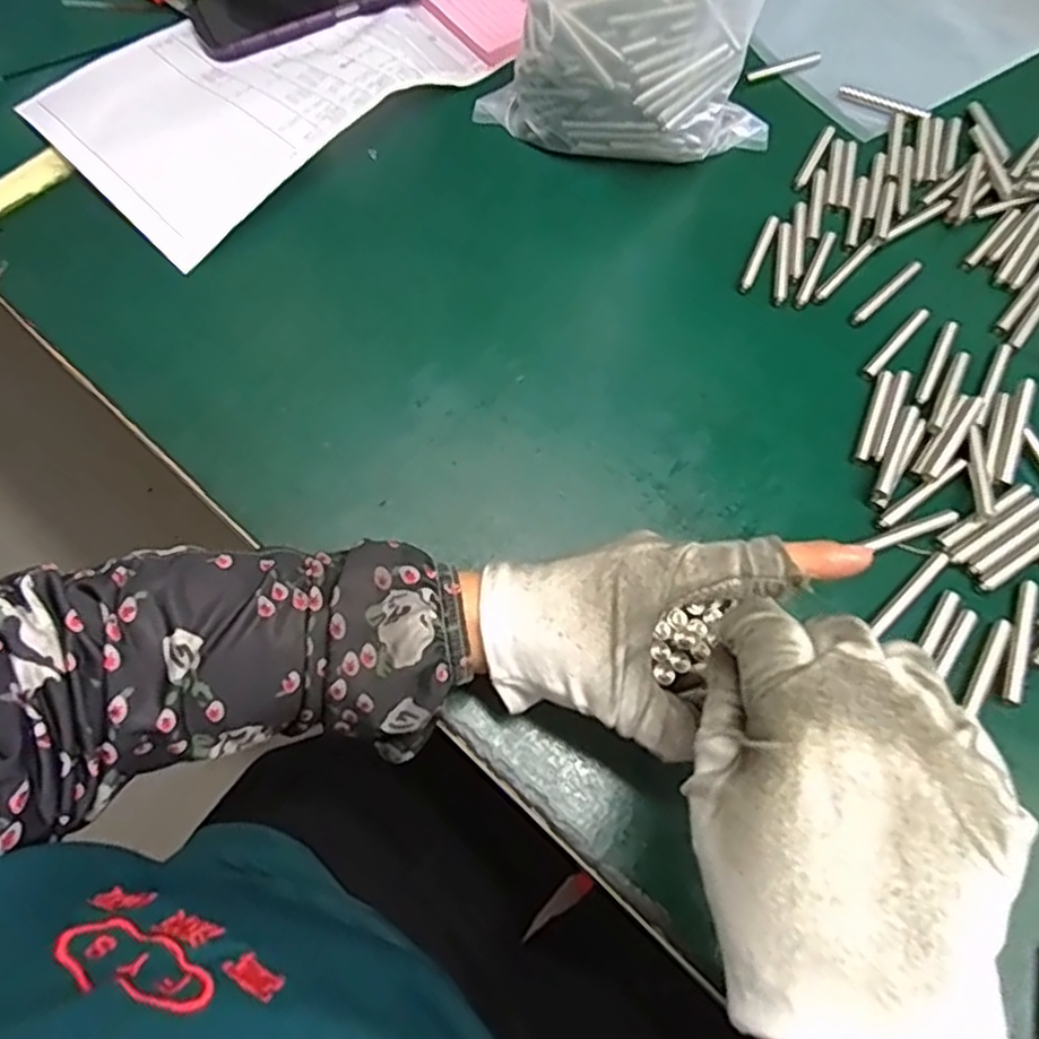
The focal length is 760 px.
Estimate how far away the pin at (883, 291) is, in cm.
43.0
